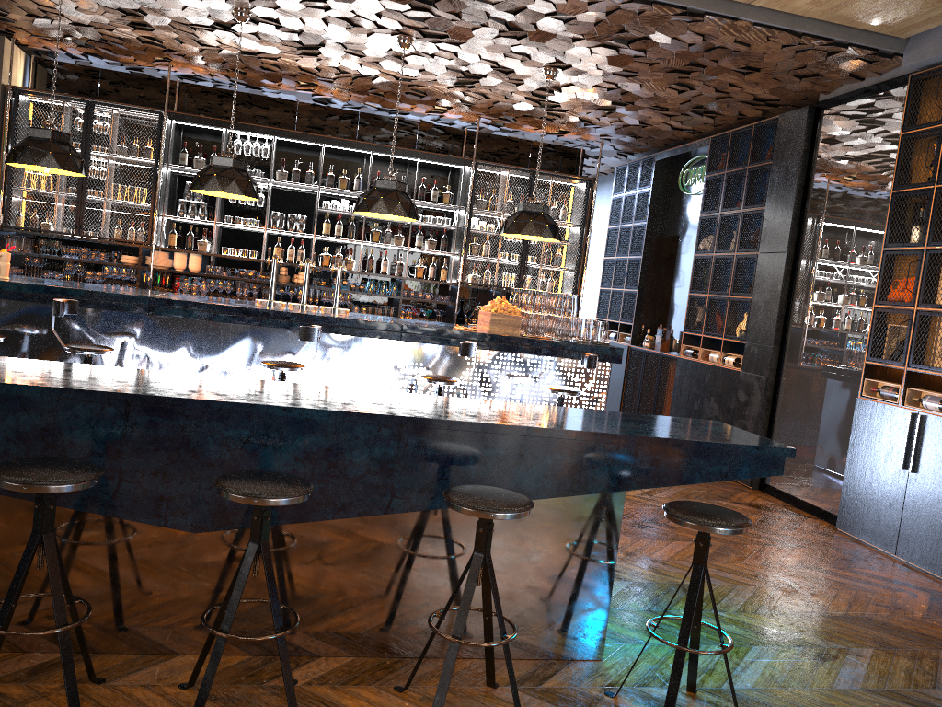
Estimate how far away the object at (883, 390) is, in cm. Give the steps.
Edges: (862, 387), (899, 394)
Physical size ~ 28.2 cm
Size in pixels = sqrt((899 - 862)**2 + (394 - 387)**2) = 38 px
Focal length ~ 820 px
Depth = focal length * physical size / size in pixels = 820 * 28.2 / 38 = 608.5 cm
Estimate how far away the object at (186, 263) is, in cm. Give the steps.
Edges: (173, 262), (202, 262)
Physical size ~ 33.4 cm
Size in pixels = 202 - 173 = 29 px
Depth = focal length * physical size / size in pixels = 820 * 33.4 / 29 = 944.4 cm
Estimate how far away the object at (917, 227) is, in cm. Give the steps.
Edges: (921, 206), (914, 244)
Physical size ~ 28.4 cm
Size in pixels = sqrt((921 - 914)**2 + (244 - 206)**2) = 39 px
Depth = focal length * physical size / size in pixels = 820 * 28.4 / 39 = 597.1 cm
